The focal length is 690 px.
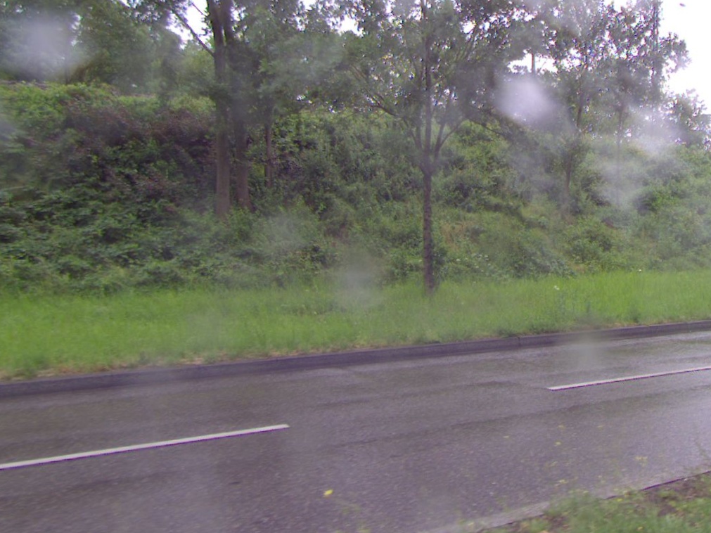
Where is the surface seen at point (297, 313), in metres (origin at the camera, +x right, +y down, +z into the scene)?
(-0.97, 0.79, 12.37)

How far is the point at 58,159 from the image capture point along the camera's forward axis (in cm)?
1916

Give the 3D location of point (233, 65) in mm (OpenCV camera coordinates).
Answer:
(-3319, -5345, 19406)

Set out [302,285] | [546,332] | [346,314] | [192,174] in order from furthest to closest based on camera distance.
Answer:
[192,174], [302,285], [346,314], [546,332]

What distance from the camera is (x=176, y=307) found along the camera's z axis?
12.3 metres

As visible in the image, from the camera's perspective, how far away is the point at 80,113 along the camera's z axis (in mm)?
20754

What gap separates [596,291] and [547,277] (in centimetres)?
247

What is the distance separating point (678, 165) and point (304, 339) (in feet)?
87.0

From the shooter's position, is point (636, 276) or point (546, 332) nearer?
point (546, 332)

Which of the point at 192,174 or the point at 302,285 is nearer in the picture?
the point at 302,285

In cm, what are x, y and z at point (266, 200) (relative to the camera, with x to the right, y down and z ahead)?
(-252, -182, 2025)

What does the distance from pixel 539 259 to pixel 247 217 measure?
807 centimetres

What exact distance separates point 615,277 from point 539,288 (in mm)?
1940

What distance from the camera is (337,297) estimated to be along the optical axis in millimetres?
14039

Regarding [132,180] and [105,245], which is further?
[132,180]

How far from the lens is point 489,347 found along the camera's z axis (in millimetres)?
10897

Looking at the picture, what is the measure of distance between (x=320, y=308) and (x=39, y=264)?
5.98m

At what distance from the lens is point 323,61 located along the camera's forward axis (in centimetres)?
1151

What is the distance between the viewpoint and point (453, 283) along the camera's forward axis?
16.6m

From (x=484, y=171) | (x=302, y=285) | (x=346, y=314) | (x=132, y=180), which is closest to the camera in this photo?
(x=346, y=314)

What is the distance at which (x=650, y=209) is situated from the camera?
956 inches

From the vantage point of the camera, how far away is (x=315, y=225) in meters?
20.0

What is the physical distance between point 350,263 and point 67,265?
6.33 meters
